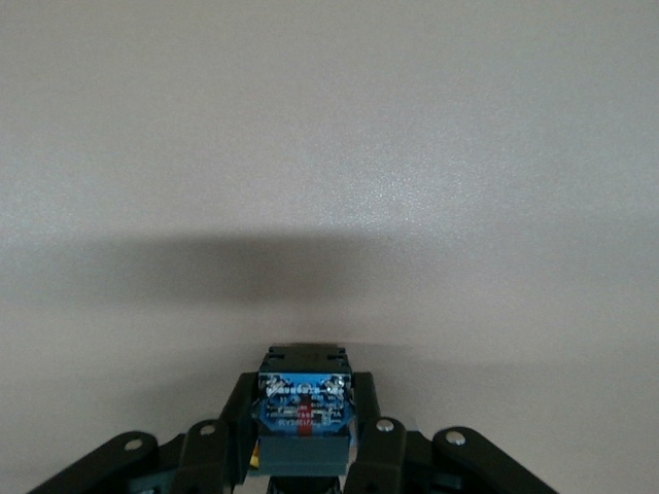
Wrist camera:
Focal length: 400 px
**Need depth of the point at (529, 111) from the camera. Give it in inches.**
6.6in.

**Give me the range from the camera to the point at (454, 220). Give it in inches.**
6.7in.

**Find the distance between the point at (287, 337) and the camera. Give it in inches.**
6.8in.

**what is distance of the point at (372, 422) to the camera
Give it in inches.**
4.7in.

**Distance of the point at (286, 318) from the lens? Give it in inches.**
6.8in.

